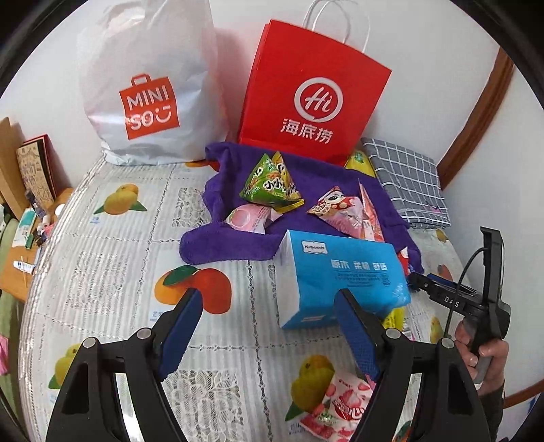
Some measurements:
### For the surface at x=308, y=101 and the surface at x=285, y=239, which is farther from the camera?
The surface at x=308, y=101.

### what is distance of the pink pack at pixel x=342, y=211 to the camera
Approximately 28.4 cm.

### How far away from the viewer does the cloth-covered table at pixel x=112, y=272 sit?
Approximately 18.4 cm.

